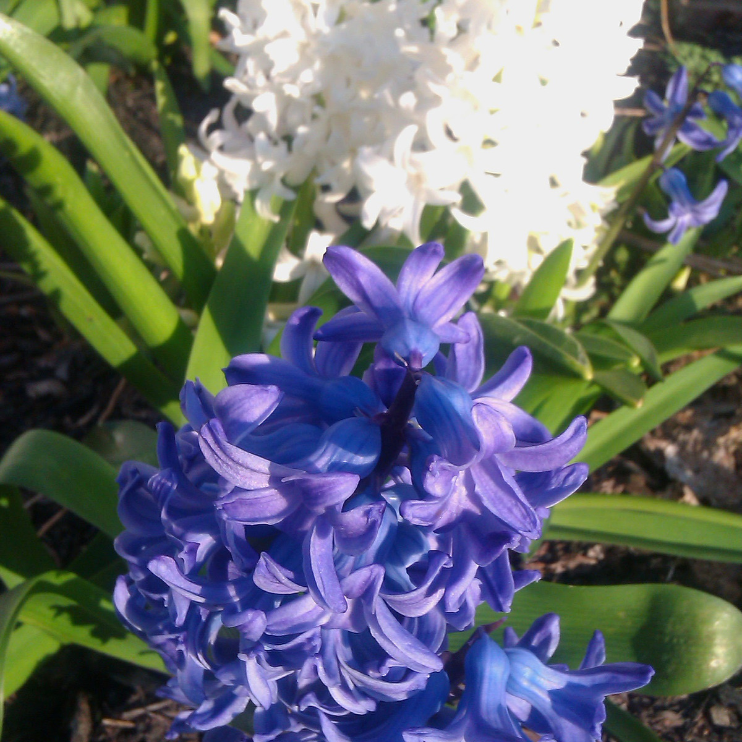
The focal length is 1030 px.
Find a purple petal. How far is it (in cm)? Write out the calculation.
Pixel: (323, 567)
Opposite edges: (315, 520), (333, 612)
Apparent span = sqrt((333 - 315)^2 + (612 - 520)^2) = 94 px
Physical span: about 1.8 cm
Distance from the camera = focal length * physical span / apparent span = 1030 * 1.8 / 94 = 19.7 cm
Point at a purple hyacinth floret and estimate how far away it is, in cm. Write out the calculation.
Pixel: (671, 114)
Opposite edges: (653, 90), (701, 151)
Apparent span = sqrt((701 - 653)^2 + (151 - 90)^2) = 78 px
Physical span: about 2.9 cm
Distance from the camera = focal length * physical span / apparent span = 1030 * 2.9 / 78 = 38.3 cm
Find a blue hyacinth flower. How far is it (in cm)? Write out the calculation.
Pixel: (402, 303)
Opposite edges: (315, 334), (470, 295)
Apparent span = sqrt((470 - 315)^2 + (334 - 295)^2) = 160 px
Physical span: about 3.1 cm
Distance from the camera = focal length * physical span / apparent span = 1030 * 3.1 / 160 = 20.0 cm
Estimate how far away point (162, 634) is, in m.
0.24
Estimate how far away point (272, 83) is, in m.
0.35
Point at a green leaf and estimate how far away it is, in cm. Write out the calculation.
Pixel: (238, 294)
Opposite edges: (206, 387), (285, 201)
Apparent span = sqrt((285 - 206)^2 + (387 - 201)^2) = 202 px
Physical span: about 6.6 cm
Distance from the camera = focal length * physical span / apparent span = 1030 * 6.6 / 202 = 33.7 cm
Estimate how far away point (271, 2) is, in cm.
33.1
